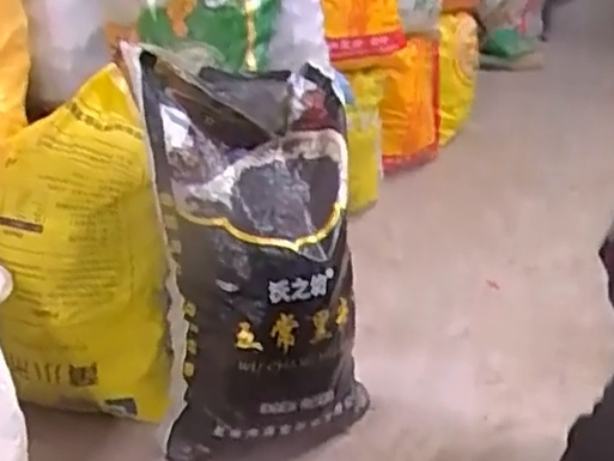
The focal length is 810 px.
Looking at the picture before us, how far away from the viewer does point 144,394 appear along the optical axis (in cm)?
128.6

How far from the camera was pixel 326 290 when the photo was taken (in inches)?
45.98

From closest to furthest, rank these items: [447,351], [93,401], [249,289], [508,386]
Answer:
[249,289]
[93,401]
[508,386]
[447,351]

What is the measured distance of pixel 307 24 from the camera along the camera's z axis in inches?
59.33

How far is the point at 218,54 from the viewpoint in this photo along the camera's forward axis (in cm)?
126.4

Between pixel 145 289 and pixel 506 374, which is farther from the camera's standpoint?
pixel 506 374

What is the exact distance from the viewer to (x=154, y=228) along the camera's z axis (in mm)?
1158

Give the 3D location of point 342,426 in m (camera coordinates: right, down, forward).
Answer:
(0.056, 0.308, 1.266)

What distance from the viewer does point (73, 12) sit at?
1.318 meters

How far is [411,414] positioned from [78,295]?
0.601 m

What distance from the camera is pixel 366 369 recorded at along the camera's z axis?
1469 millimetres

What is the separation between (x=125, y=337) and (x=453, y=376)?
614 millimetres

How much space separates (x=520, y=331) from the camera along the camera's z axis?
1.594 meters

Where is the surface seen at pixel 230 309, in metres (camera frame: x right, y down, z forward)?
(-0.108, 0.112, 1.136)

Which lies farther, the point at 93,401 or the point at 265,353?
the point at 93,401

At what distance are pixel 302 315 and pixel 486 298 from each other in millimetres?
691

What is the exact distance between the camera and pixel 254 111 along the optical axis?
120.6 cm

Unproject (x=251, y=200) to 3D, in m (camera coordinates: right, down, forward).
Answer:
(-0.078, -0.042, 1.138)

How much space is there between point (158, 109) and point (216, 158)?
10.3cm

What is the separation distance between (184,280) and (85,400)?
0.949 feet

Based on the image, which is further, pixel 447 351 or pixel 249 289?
pixel 447 351

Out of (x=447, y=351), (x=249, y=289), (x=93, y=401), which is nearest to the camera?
(x=249, y=289)

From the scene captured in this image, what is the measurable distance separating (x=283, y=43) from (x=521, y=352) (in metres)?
0.723
